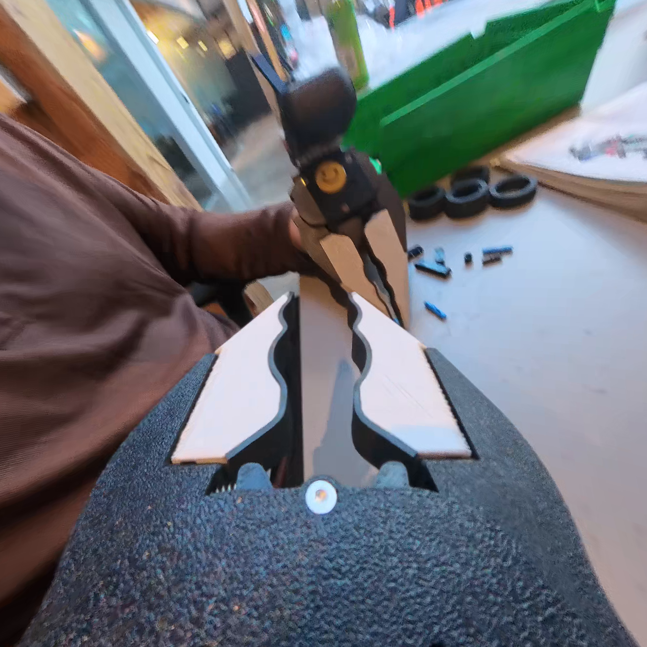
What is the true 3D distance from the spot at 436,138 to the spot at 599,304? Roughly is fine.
approximately 27 centimetres
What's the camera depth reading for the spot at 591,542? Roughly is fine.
approximately 12 centimetres
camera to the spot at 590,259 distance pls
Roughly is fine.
approximately 21 centimetres
